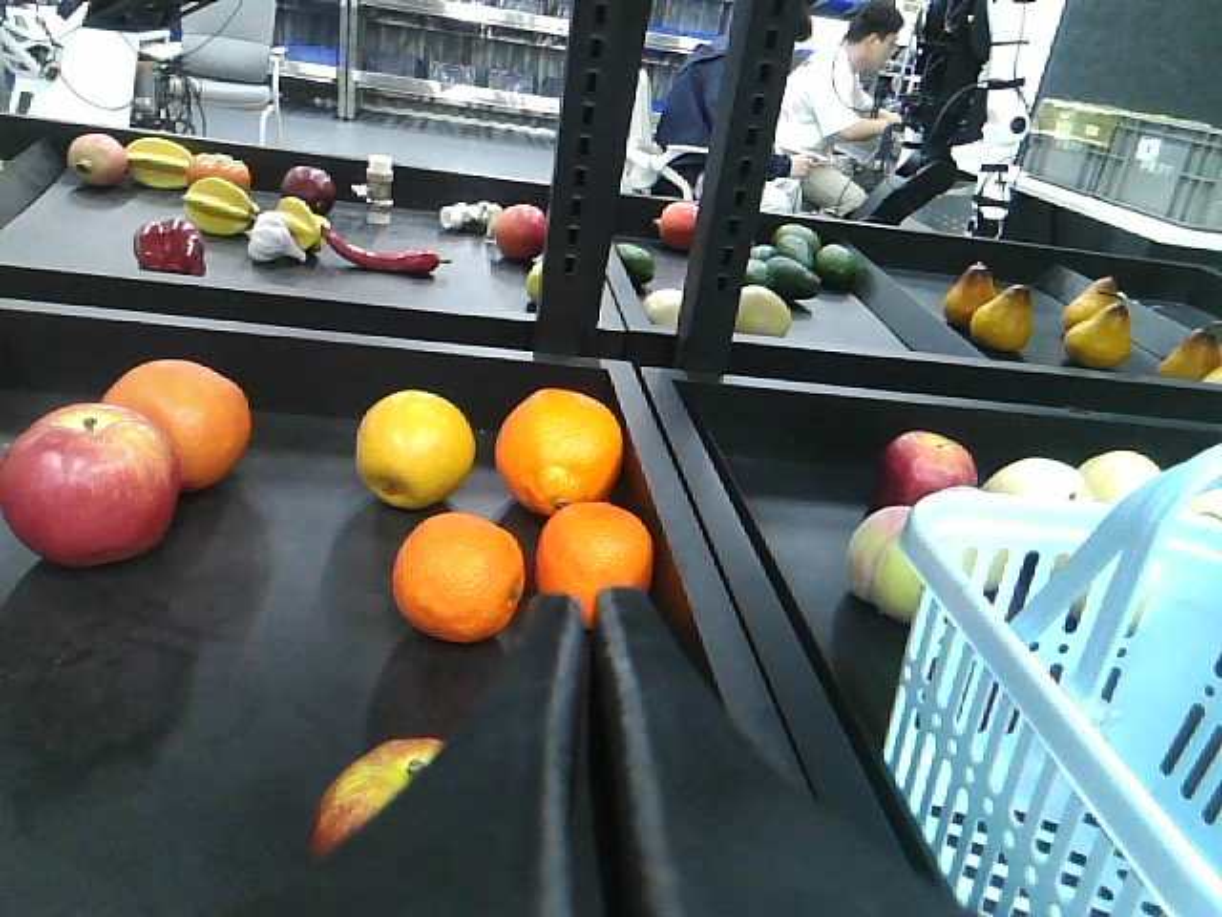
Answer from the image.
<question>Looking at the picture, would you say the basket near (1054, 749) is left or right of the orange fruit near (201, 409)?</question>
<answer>right</answer>
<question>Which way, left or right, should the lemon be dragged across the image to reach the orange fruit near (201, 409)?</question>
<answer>left</answer>
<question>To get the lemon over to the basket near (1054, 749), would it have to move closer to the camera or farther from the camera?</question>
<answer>closer</answer>
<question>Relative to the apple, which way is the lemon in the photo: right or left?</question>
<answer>right</answer>
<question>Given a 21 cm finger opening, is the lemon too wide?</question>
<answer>no</answer>
